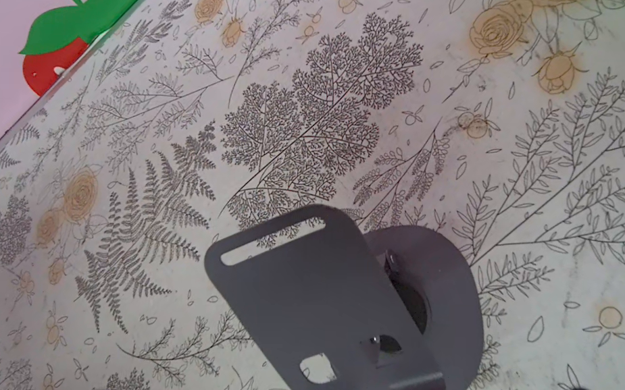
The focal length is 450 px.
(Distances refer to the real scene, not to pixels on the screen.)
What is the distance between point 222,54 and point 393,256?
0.631 feet

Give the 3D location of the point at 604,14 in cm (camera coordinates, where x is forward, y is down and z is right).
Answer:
(20.7, -8.2, 14.2)

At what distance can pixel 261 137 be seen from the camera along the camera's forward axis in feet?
0.977

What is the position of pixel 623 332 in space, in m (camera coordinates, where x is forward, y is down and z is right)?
(0.182, 0.052, 0.127)

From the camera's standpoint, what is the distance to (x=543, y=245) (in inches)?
8.00

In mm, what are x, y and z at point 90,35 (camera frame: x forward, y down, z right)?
(442, -146, -212)

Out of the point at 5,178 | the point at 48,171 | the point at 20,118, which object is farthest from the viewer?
the point at 20,118

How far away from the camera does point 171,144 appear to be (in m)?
0.338

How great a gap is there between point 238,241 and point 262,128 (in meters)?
0.155

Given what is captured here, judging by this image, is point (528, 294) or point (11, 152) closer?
point (528, 294)

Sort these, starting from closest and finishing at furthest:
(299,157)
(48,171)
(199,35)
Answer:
(299,157) < (199,35) < (48,171)

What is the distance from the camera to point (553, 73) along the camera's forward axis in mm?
214

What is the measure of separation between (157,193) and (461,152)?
21.6cm

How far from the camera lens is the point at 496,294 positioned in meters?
0.209

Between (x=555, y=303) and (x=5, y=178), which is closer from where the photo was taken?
(x=555, y=303)

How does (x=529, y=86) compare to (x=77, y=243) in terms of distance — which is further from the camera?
(x=77, y=243)

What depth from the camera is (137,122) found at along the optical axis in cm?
36.3

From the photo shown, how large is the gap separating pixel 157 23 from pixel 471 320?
323 millimetres

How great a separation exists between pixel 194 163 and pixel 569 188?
0.768 feet

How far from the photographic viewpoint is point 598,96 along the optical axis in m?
0.202

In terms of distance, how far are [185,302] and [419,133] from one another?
178mm

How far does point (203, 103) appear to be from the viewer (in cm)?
33.1

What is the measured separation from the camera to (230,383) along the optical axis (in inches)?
10.74
